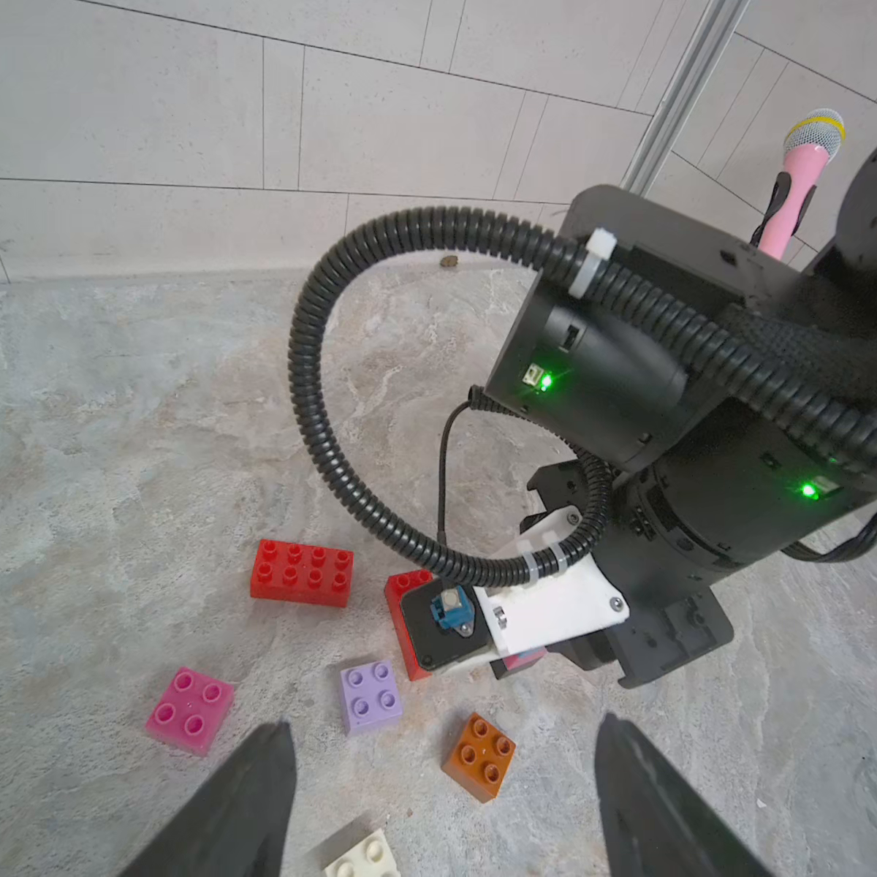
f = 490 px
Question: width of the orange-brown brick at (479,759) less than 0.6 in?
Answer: No.

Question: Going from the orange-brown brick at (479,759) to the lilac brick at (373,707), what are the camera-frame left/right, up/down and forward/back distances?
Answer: Left by 2.4 in; up by 1.1 in; back by 0.1 in.

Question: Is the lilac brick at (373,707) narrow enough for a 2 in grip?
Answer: Yes.

